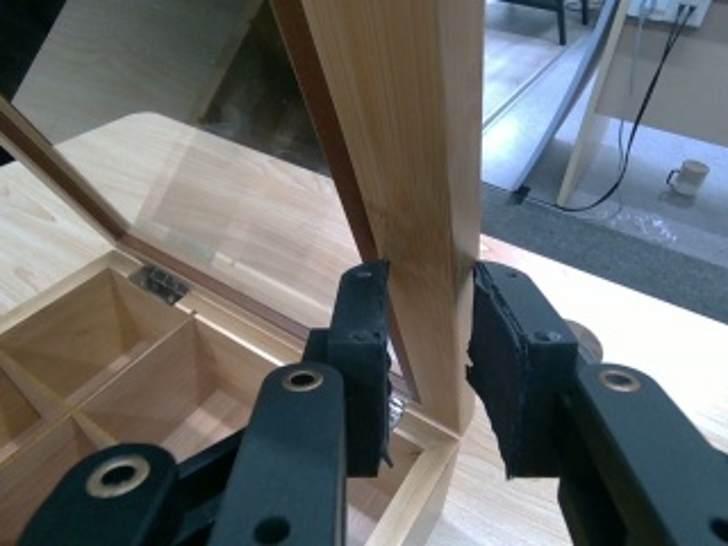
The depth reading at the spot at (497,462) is 28 cm.
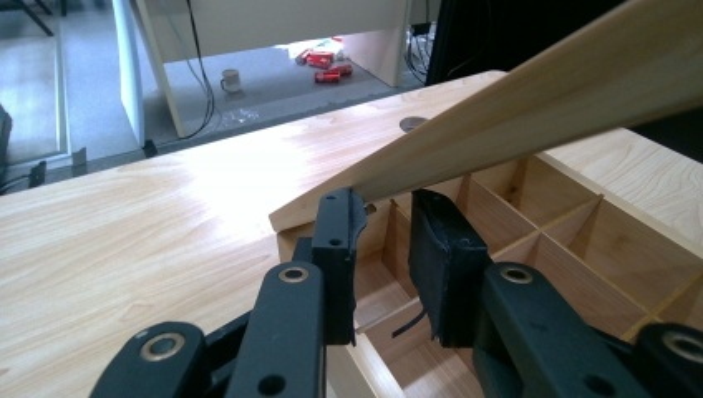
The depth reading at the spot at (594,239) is 27 cm.
